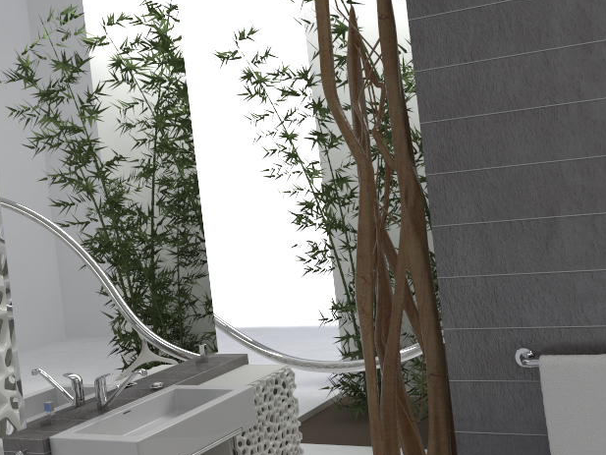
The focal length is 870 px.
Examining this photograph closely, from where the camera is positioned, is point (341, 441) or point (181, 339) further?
point (341, 441)

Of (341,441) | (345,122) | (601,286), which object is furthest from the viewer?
(341,441)

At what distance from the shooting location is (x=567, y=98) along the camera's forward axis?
79.1 inches

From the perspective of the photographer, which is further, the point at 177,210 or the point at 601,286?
the point at 177,210

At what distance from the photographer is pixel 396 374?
8.14 feet

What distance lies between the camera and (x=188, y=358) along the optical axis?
12.8 feet

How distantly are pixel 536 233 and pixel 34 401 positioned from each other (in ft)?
6.42

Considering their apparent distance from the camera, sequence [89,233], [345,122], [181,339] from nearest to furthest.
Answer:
[345,122]
[89,233]
[181,339]

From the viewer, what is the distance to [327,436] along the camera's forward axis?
20.3 feet

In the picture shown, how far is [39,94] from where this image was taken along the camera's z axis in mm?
3280

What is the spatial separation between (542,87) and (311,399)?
5.33 meters

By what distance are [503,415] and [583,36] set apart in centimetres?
95

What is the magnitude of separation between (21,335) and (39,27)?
1.13 m

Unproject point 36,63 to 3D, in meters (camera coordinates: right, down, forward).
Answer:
(-0.98, -0.61, 3.28)

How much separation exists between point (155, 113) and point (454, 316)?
2.03 meters

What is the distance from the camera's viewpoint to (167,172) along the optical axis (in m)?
3.86

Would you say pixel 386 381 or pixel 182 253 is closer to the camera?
pixel 386 381

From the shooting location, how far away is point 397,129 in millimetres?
2369

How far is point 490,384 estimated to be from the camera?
219cm

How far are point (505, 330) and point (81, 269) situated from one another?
184 centimetres

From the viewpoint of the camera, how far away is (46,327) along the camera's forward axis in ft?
10.7

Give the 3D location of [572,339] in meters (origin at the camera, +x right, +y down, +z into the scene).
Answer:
(0.65, 0.27, 2.07)

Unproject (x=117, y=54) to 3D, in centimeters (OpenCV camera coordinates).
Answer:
(-77, -72, 364)
